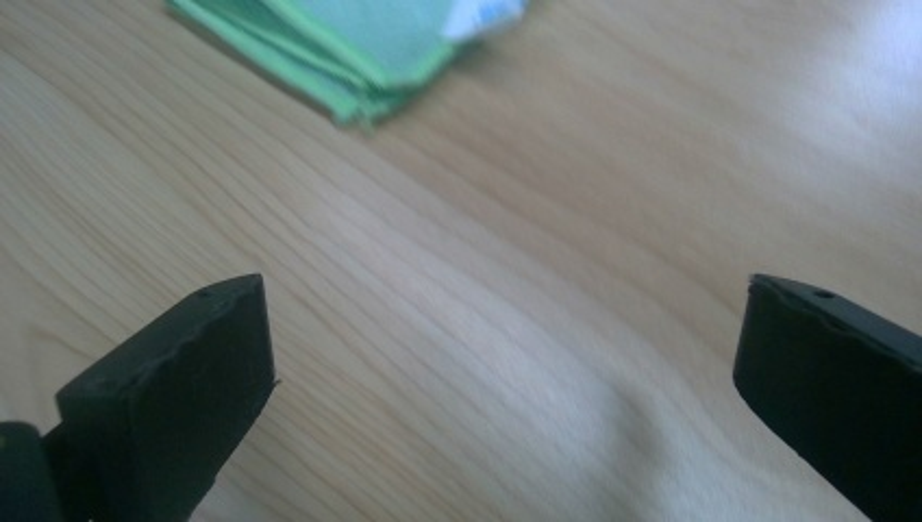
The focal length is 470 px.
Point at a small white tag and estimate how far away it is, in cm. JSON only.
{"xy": [488, 22], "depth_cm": 17.8}
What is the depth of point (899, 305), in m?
0.14
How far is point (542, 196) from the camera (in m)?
0.16
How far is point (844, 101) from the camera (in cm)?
17.6
